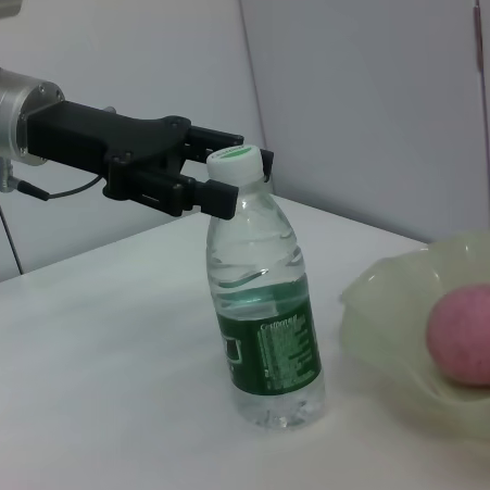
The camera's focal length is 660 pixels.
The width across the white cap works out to 2.2 cm.
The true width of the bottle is 5.7 cm.
